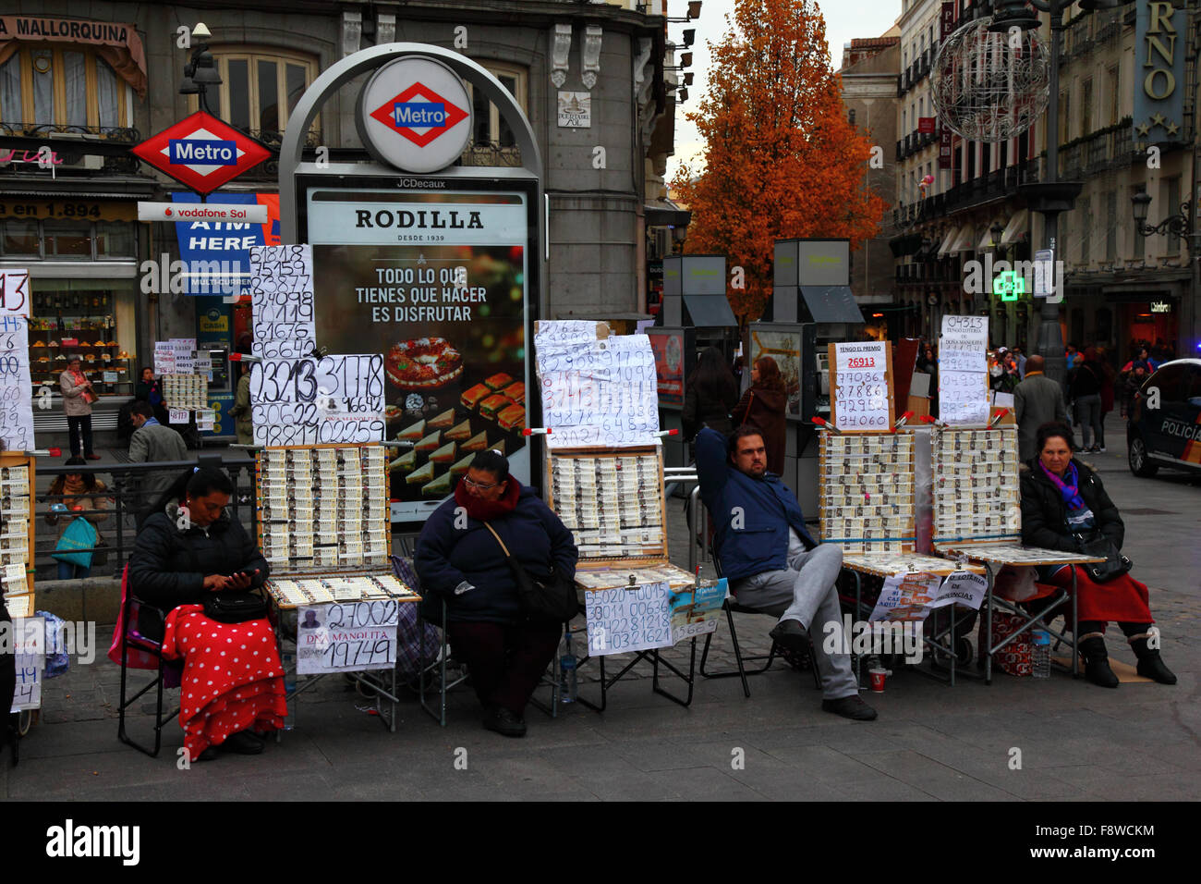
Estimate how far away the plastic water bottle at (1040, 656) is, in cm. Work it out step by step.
Edge pixels: (1041, 628), (1041, 678)
Actual size ≈ 29.9 cm
Size in the image = 678 - 628 = 50 px
Focal length ≈ 1310 px
Depth = focal length * actual size / size in the image = 1310 * 29.9 / 50 = 783.4 cm
